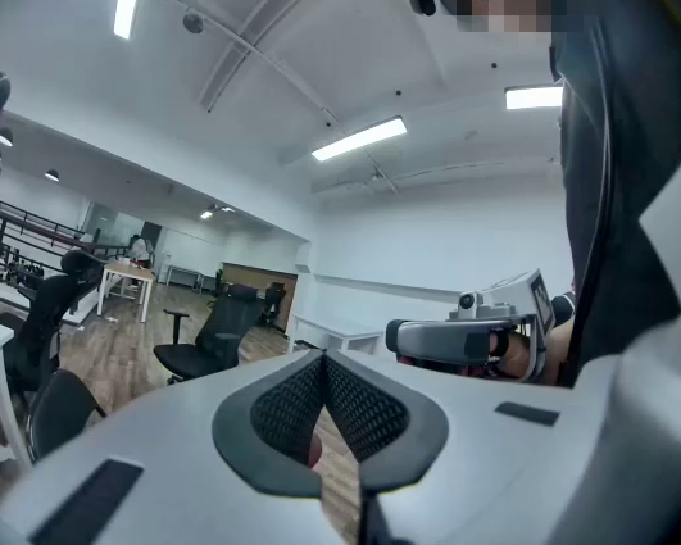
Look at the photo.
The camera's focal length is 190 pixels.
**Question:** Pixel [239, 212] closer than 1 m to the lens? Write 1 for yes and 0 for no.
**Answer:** 0

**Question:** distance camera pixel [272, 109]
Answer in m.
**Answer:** 2.01 m

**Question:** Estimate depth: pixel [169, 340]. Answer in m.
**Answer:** 1.98 m

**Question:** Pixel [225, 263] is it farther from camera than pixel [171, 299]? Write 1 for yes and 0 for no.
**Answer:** 1

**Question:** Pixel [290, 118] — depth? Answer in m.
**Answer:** 2.18 m

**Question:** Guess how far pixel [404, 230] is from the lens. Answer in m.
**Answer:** 2.91 m

